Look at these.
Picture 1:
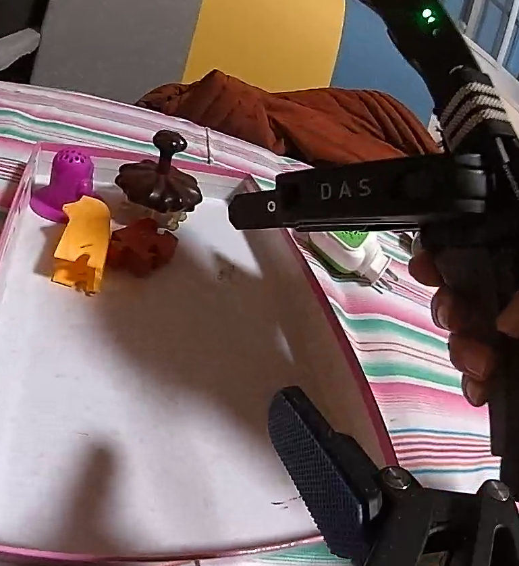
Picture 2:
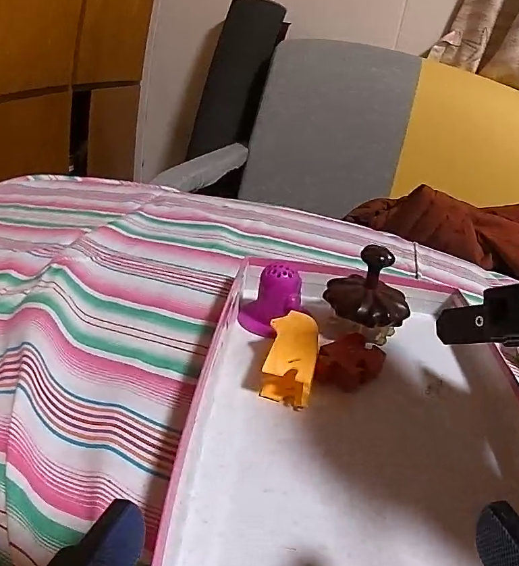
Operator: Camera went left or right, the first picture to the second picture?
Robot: Left.
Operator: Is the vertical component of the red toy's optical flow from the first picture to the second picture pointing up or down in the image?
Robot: Down.
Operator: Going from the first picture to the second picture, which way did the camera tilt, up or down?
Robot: Up.
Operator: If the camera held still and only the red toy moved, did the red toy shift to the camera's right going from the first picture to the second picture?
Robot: Yes.
